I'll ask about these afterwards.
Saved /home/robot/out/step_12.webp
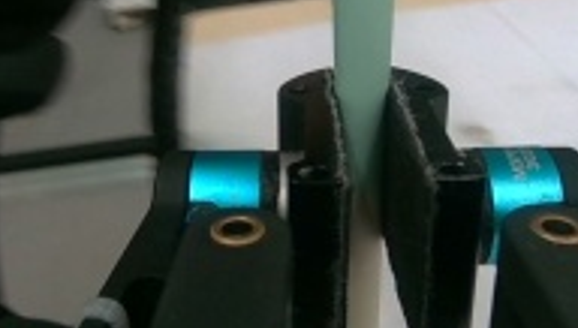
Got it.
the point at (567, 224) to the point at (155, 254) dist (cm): 4.7
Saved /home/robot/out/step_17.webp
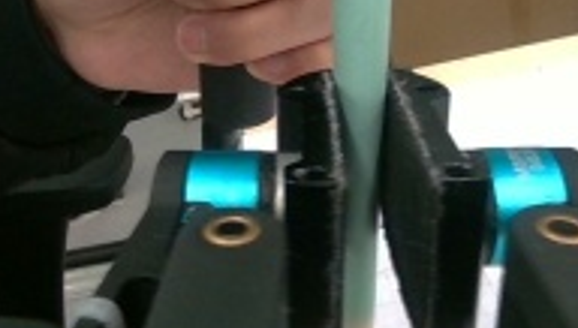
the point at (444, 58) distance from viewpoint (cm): 191.4
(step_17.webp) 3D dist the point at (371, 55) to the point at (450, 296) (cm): 3.5
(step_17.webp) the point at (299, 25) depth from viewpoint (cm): 20.8
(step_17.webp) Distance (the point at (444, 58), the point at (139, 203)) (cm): 96.0
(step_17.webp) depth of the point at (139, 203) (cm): 171.6
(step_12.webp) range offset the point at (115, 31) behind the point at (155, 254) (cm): 194.8
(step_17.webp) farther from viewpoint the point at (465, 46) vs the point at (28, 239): point at (465, 46)
